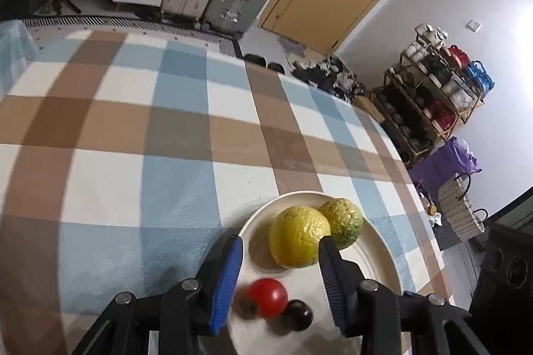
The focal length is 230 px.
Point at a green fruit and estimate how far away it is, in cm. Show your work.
Location: (343, 222)
Edge pixels: (333, 198), (355, 241)
Size in the image = √((355 − 333)² + (241 − 198)²) = 48 px
Physical size ≈ 5.0 cm
Depth = focal length × physical size / size in the image = 230 × 5.0 / 48 = 24.0 cm
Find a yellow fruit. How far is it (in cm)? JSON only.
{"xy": [298, 243], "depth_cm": 18.0}
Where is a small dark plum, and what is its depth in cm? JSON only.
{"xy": [298, 315], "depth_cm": 16.4}
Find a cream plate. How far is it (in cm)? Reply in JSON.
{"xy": [373, 258], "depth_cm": 27.2}
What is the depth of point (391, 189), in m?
0.436
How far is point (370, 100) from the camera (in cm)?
192.2
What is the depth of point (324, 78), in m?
1.883
